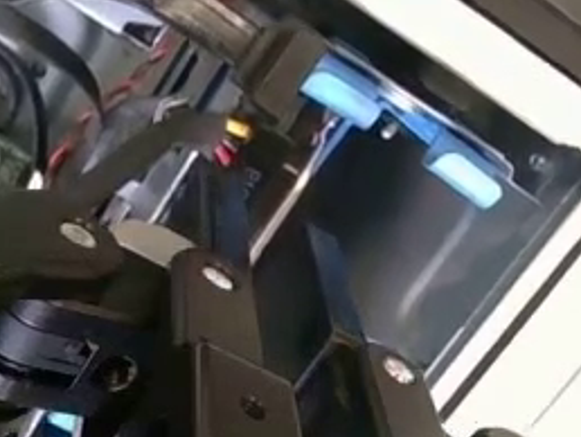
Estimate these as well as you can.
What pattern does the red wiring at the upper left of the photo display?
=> A twisted pattern.
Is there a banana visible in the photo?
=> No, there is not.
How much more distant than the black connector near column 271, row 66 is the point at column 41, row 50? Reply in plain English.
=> Taking the black connector near column 271, row 66 as the reference, the point at column 41, row 50 is farther away by 153 mm.
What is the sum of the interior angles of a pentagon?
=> The interior angles of a pentagon sum to 540 degrees.
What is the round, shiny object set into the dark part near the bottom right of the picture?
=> It is a metal screw or similar fastener head.
